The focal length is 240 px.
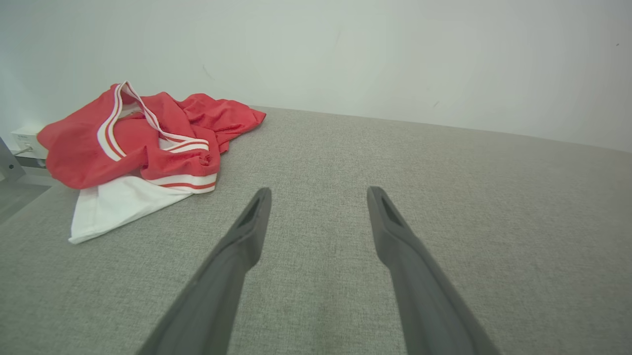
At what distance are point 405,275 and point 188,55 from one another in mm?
706

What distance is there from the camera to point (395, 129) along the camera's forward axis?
1.327ft

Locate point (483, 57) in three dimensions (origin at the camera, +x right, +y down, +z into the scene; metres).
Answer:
(0.390, -0.306, 0.542)

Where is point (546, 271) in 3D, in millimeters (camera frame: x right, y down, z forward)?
(201, 73, 199)

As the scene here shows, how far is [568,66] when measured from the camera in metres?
0.535

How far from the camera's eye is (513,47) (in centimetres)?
52.5

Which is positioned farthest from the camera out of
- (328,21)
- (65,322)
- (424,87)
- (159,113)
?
(424,87)

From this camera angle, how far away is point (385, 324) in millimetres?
165

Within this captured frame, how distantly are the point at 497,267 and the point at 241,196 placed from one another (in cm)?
24.3

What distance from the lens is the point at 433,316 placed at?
0.059 meters

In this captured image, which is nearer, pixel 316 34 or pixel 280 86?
pixel 316 34

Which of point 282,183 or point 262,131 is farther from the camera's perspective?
point 262,131

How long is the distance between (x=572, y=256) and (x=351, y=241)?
0.210 m

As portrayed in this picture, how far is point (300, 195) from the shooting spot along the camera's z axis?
0.807 ft

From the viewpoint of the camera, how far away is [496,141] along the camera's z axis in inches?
15.86

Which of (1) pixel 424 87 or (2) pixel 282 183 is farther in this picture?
(1) pixel 424 87

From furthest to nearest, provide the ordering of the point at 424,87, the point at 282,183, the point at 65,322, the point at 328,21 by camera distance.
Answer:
the point at 424,87 > the point at 328,21 > the point at 282,183 > the point at 65,322

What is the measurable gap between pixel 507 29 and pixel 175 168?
712 millimetres

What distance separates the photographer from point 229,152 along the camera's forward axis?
0.304 meters

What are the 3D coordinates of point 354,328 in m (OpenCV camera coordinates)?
(0.025, 0.096, 0.162)

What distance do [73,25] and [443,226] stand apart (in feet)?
2.977

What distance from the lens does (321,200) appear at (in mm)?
242

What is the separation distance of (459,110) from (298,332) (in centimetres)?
66.5
